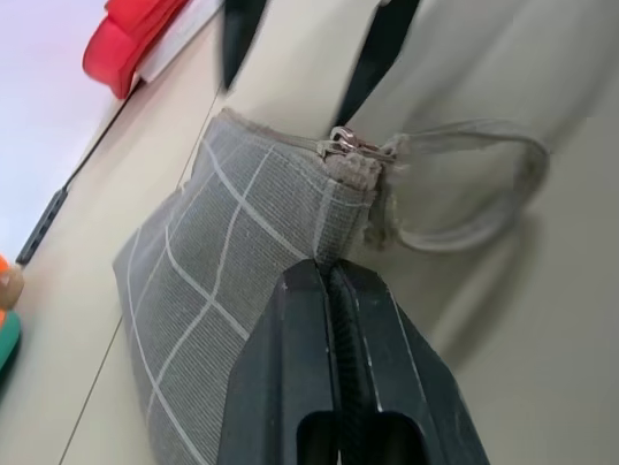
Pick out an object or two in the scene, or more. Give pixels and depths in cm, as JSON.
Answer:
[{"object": "pouch", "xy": [223, 317], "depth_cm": 12.7}]

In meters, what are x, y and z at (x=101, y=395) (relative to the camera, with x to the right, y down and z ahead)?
(-0.116, 0.091, 0.243)

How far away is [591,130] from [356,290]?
93 millimetres

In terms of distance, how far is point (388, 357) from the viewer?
64mm

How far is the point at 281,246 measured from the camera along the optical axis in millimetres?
109

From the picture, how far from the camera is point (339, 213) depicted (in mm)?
92

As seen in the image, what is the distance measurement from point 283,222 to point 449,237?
0.051 m

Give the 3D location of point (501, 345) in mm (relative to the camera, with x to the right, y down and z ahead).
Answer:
(47, 28, 111)

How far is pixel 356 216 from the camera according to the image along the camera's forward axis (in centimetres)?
9.3

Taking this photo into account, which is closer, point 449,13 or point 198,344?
point 198,344

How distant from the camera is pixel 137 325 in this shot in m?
0.180

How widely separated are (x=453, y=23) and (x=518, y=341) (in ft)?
0.483

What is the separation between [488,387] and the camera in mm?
108

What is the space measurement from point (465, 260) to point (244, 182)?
0.065 metres

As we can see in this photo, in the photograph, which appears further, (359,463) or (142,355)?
(142,355)

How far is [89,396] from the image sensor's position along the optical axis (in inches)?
9.95

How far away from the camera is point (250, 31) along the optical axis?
18.4cm

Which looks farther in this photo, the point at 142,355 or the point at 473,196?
the point at 142,355
